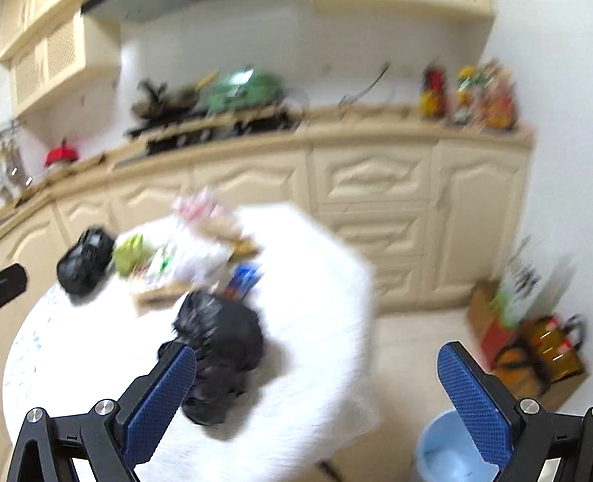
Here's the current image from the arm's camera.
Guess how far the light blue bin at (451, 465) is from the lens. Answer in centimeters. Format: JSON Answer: {"answer_cm": 49.7}
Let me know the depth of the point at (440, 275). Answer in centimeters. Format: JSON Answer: {"answer_cm": 98.0}
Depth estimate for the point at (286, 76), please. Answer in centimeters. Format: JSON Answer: {"answer_cm": 113.9}
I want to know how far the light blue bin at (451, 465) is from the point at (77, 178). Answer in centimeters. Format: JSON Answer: {"answer_cm": 168.5}
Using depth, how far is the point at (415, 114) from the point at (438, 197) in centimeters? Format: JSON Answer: {"answer_cm": 43.8}
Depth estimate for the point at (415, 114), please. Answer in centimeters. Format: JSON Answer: {"answer_cm": 103.7}
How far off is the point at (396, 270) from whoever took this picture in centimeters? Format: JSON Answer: {"answer_cm": 98.2}
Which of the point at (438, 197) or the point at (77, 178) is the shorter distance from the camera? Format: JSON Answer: {"answer": "point at (438, 197)"}
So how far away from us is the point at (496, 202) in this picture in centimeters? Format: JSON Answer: {"answer_cm": 81.0}
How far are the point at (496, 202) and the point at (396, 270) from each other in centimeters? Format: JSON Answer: {"answer_cm": 43.9}
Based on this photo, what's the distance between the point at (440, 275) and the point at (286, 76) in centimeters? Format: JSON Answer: {"answer_cm": 104.9}
